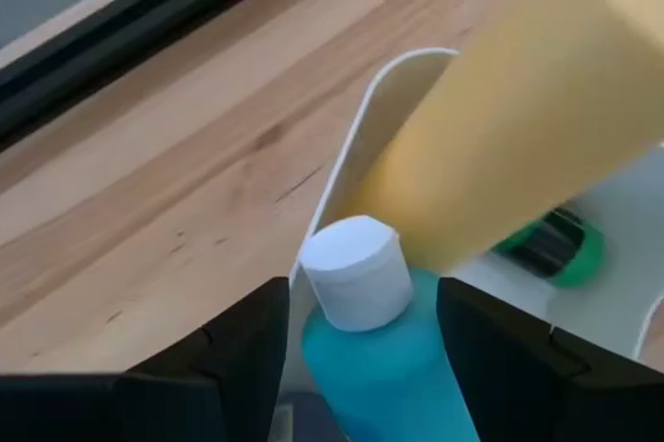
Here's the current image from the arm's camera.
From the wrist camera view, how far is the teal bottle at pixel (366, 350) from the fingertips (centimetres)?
1.4
